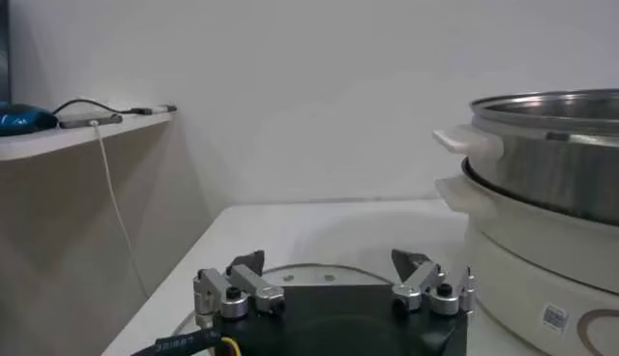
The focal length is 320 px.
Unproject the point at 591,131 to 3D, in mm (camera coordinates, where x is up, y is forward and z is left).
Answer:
(34, 217, -193)

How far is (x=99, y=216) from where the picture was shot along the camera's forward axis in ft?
2.46

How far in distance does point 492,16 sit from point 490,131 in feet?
1.26

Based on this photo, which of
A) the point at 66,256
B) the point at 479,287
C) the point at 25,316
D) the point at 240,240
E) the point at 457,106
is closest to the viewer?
the point at 479,287

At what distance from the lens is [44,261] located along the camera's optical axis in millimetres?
806

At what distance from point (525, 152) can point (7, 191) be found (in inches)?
40.49

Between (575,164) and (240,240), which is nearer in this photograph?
(575,164)

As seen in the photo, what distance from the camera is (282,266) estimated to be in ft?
1.50

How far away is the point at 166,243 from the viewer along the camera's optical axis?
2.477ft

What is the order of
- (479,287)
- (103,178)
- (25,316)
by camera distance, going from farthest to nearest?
(25,316)
(103,178)
(479,287)

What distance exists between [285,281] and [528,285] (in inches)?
10.51

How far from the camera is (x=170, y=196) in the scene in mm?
718

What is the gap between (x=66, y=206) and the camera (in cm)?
74.8

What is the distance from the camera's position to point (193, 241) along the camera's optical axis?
0.75 m

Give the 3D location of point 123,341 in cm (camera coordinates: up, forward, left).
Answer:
(-17.8, 34.9, 21.0)

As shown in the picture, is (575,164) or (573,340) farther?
(573,340)

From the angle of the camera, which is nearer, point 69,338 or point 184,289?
point 184,289

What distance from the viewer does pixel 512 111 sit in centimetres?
41.0

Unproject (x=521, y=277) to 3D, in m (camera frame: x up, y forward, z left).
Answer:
(-0.089, 0.290, -0.193)

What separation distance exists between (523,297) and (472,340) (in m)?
0.07

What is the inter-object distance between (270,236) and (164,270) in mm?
387

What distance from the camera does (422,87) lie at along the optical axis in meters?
0.60

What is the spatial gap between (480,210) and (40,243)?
0.98 metres
